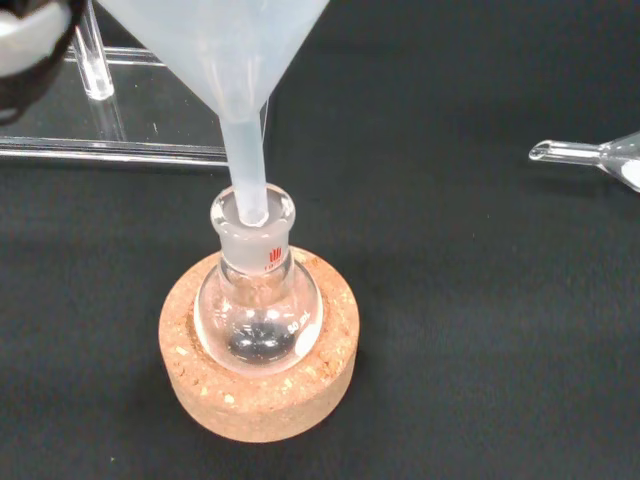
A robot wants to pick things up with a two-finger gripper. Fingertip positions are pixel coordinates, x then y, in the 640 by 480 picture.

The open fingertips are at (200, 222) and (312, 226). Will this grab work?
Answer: Yes

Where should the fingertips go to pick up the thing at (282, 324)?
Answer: [[181, 257], [325, 248]]

